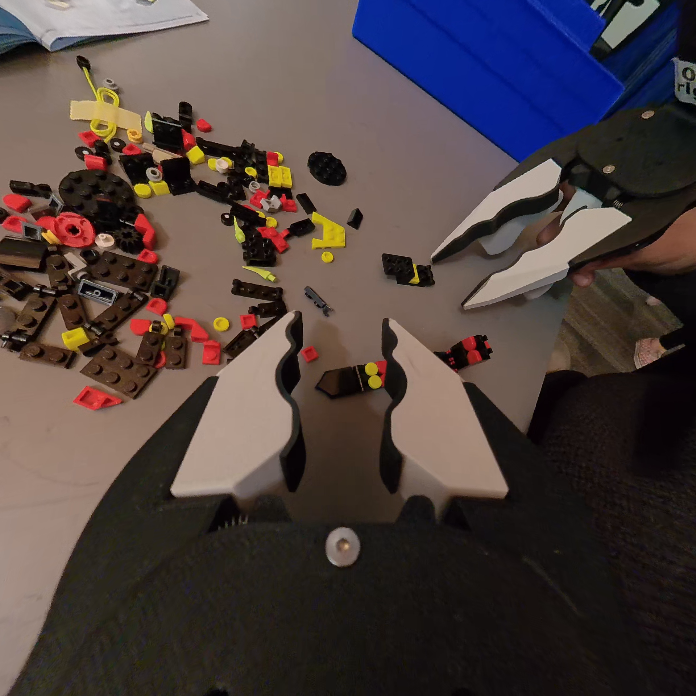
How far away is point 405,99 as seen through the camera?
0.324 m

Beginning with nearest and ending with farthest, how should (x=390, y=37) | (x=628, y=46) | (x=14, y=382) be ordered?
1. (x=14, y=382)
2. (x=390, y=37)
3. (x=628, y=46)

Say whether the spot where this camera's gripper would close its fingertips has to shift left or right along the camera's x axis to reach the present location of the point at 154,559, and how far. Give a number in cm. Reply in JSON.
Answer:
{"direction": "left", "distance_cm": 3.4}

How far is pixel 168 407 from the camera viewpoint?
13.8cm

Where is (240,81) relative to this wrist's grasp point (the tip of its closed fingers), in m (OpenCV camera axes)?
(-0.087, -0.200, 0.082)

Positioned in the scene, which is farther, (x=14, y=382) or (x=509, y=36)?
(x=509, y=36)

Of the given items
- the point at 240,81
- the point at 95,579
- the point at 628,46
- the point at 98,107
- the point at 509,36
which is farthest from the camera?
the point at 628,46

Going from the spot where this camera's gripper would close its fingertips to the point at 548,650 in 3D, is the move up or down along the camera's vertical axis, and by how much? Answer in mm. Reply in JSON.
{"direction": "down", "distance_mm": 56}

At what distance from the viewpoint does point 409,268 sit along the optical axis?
0.700 feet

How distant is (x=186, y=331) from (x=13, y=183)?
106 mm

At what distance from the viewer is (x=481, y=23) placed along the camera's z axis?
283mm

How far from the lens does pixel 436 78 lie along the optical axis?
0.332m

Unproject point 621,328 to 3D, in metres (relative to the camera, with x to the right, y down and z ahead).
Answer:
(1.649, -0.115, 1.763)

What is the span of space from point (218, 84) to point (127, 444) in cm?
26.4

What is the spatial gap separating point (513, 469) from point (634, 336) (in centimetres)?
243.2

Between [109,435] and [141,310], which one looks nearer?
[109,435]

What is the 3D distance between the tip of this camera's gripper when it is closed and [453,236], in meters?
0.129

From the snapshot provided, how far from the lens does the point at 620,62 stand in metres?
1.190

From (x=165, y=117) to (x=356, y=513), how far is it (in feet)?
0.885

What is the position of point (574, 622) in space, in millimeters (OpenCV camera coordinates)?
(33, 40, 42)

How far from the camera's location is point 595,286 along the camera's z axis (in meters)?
1.834

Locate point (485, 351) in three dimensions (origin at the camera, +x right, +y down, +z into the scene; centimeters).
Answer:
(8.2, 0.2, 17.4)

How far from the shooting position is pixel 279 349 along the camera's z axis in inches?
4.21

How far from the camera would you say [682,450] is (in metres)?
0.167

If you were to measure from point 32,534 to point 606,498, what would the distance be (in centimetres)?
26.3

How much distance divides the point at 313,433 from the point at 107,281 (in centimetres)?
13.0

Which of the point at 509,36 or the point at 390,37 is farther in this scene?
the point at 390,37
